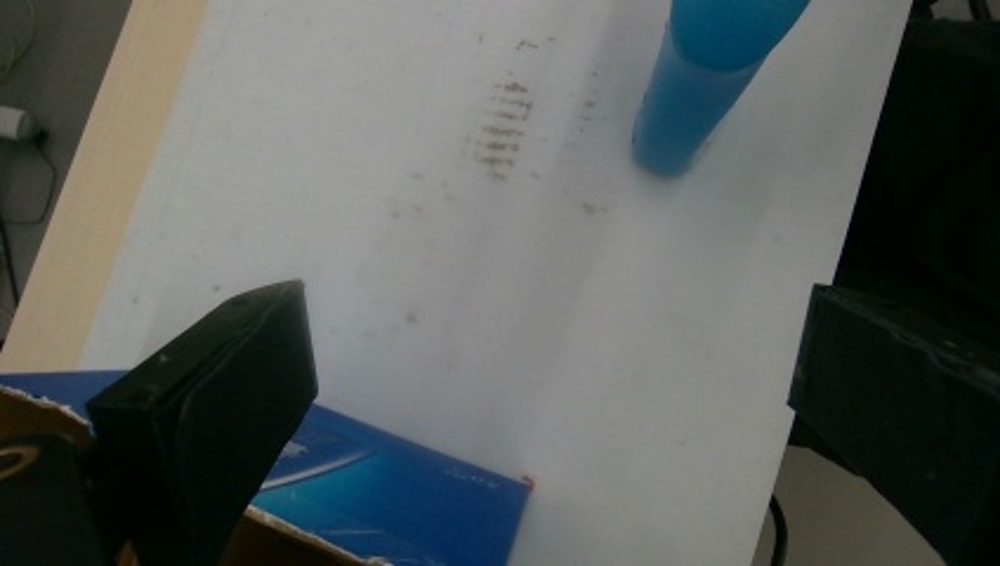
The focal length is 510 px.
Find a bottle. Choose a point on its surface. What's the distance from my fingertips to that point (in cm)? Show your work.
Where the fingertips would meet: pixel (544, 317), depth: about 11.4 cm
Bottle: pixel (694, 81), depth: about 22.2 cm
Ahead = object depth - fingertip depth = 22.2 - 11.4 = 10.8 cm
Right of the fingertips: about 7.5 cm
Down from the fingertips: about -9.6 cm
Distance = sqrt(ahead^2 + right^2 + down^2) = sqrt(10.8^2 + 7.5^2 + (-9.6)^2) = 16.3 cm
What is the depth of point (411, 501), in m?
0.257
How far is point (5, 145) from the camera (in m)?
1.226
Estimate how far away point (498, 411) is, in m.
0.344
